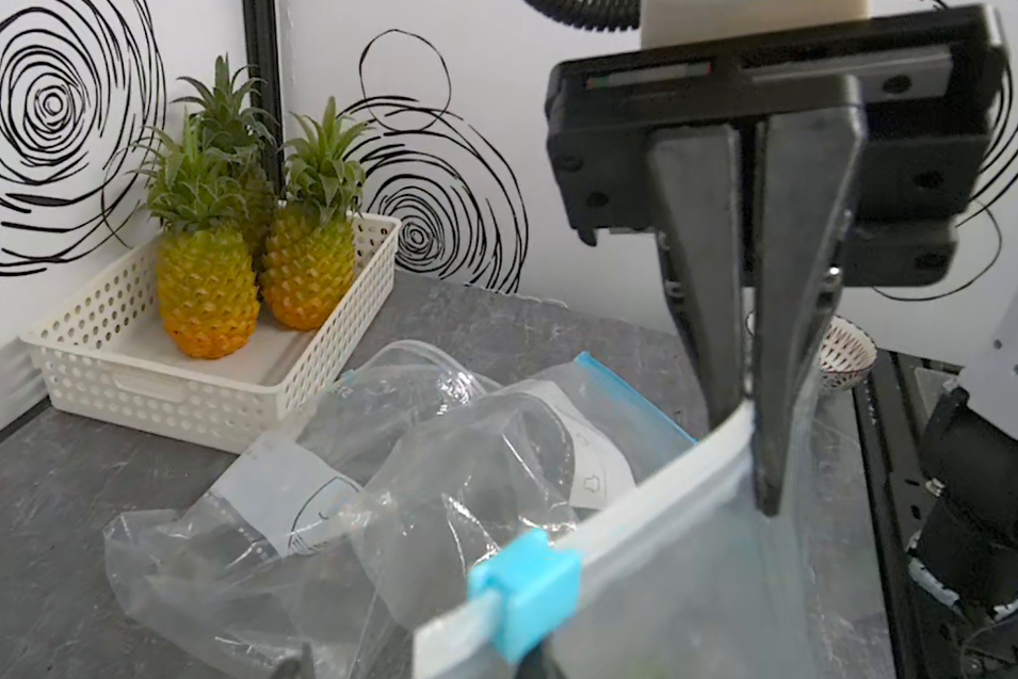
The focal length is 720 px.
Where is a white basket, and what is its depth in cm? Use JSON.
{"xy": [117, 371], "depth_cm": 60.3}
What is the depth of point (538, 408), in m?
0.465
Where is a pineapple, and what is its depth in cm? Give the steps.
Position in the image: (309, 252)
Opposite edges: (302, 330), (327, 103)
Apparent size = sqrt((327 - 302)**2 + (330 - 103)**2) = 228 px
Real size ~ 22.3 cm
Depth = focal length * real size / apparent size = 720 * 22.3 / 228 = 70.4 cm
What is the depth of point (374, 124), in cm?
91.6
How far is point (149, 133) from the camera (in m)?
0.789
